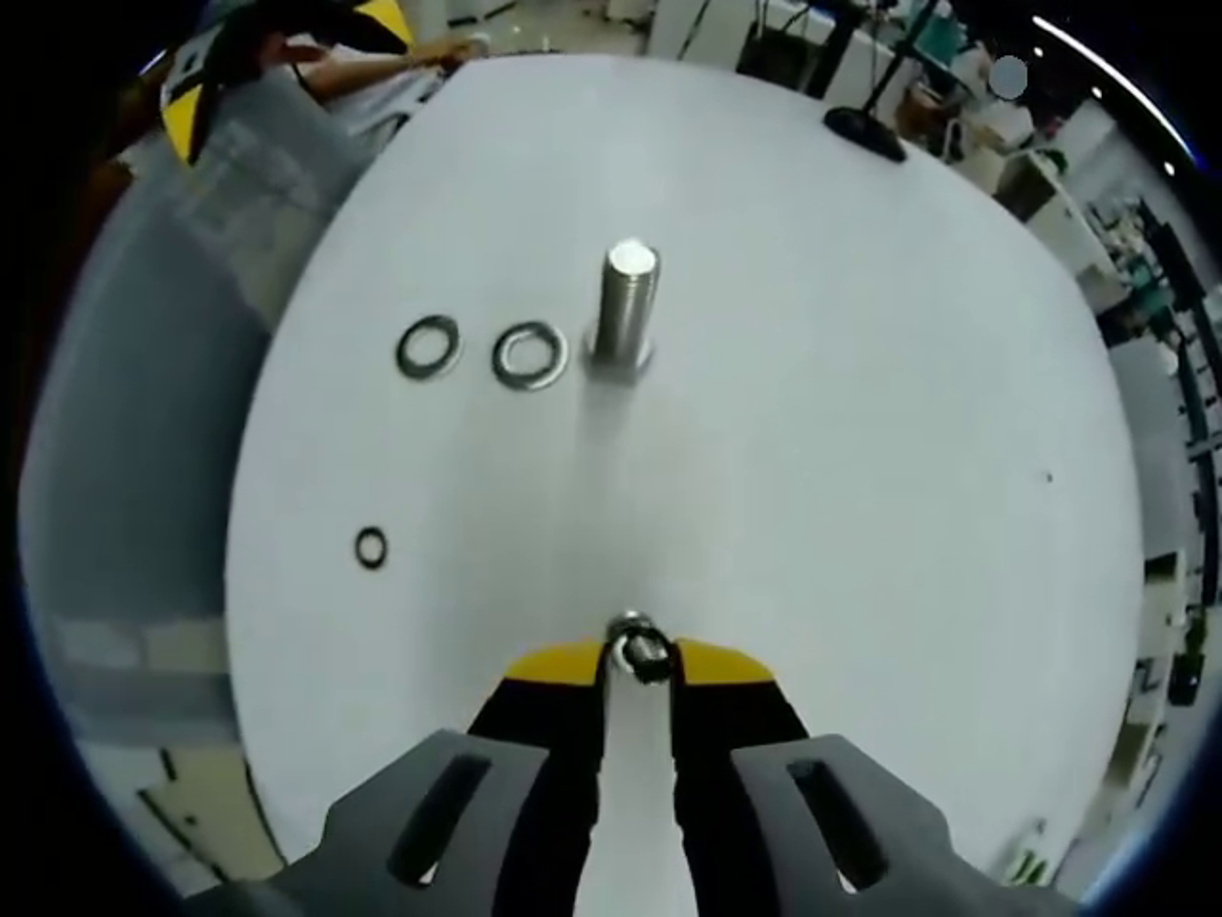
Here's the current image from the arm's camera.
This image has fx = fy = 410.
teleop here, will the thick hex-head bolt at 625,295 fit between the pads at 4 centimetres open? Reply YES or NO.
YES
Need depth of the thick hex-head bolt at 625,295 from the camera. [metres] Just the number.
0.124
